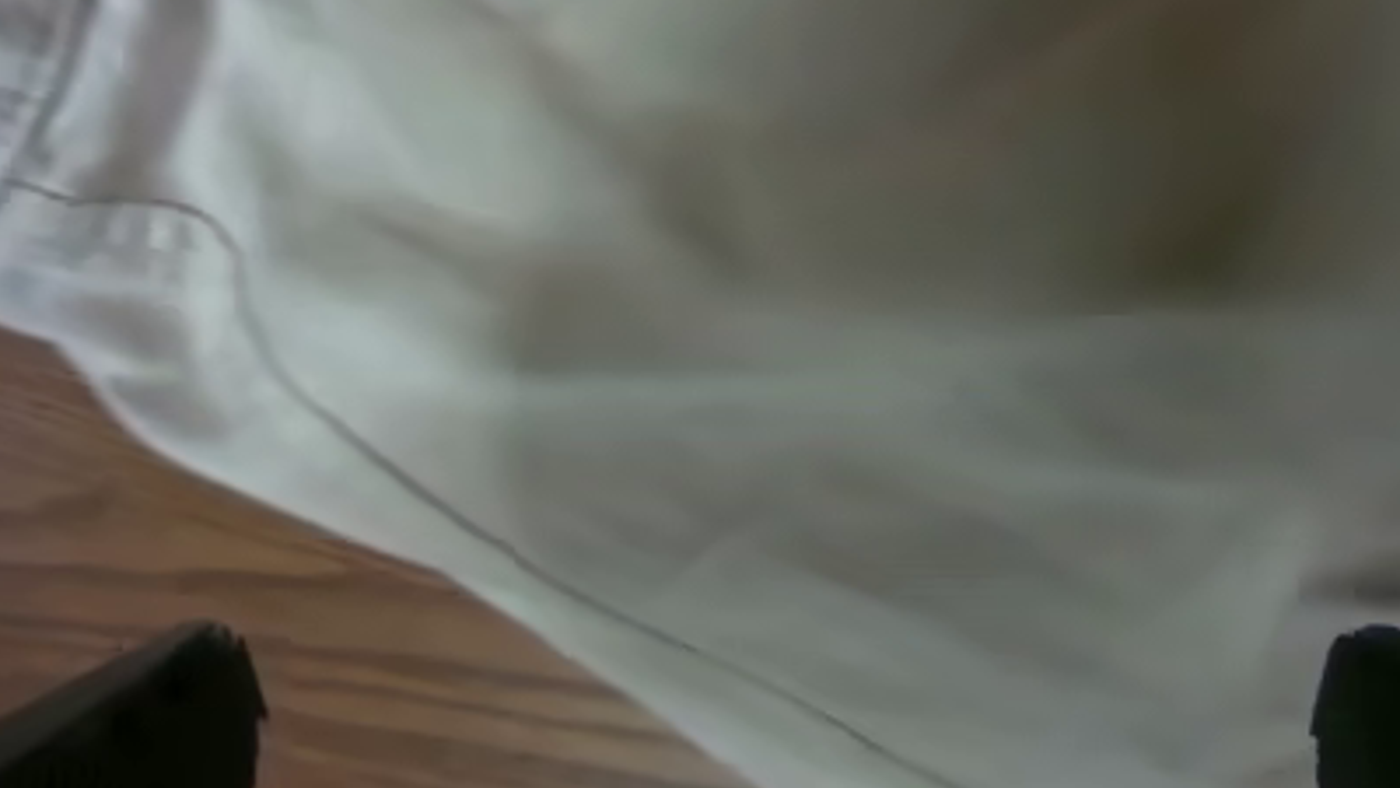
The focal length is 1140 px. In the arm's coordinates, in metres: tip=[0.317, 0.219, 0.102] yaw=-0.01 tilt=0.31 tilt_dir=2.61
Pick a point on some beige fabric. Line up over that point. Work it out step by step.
Beige fabric: at (985, 166)
Spot straight below the gripper: (956, 305)
Gap right in the picture ≈ 0.004 m
Gap up in the picture ≈ 0.024 m
Picture right, in the arm's axes = (cos(yaw), sin(yaw)) = (cos(-0.01), sin(-0.01)) = (1.000, -0.010)
Picture up, in the arm's axes = (-sin(yaw), cos(yaw)) = (0.010, 1.000)
Move = gap right × picture right + gap up × picture up = 0.004 × (1.000, -0.010) + 0.024 × (0.010, 1.000) = (0.004, 0.024) m
Goal = tip + move = (0.317, 0.219) + (0.004, 0.024) = (0.321, 0.243) m
Distance to move = √(0.004² + 0.024²) = 0.024 m
Lined up already (within 0.02 m)? 0.024 ≥ 0.02, so no
